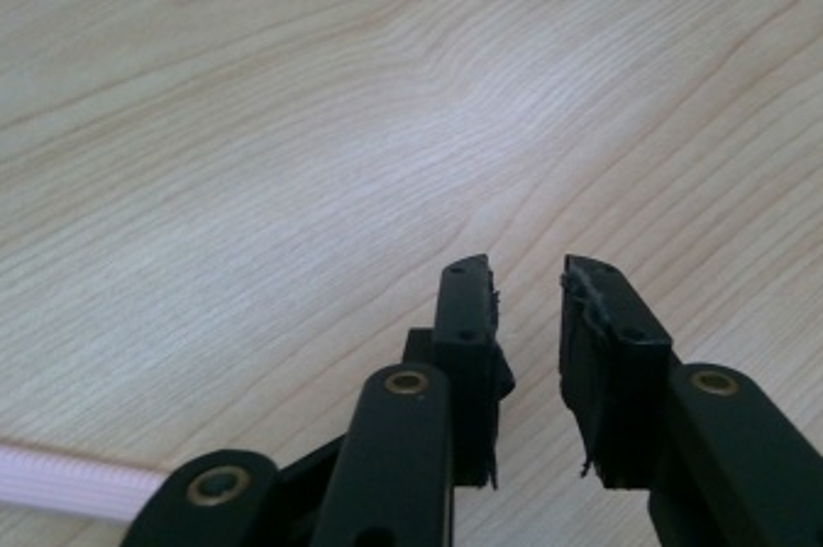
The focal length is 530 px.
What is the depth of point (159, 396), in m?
0.132
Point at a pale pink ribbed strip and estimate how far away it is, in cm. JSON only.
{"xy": [8, 474], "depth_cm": 12.3}
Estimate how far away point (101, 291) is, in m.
0.132
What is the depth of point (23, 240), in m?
0.130
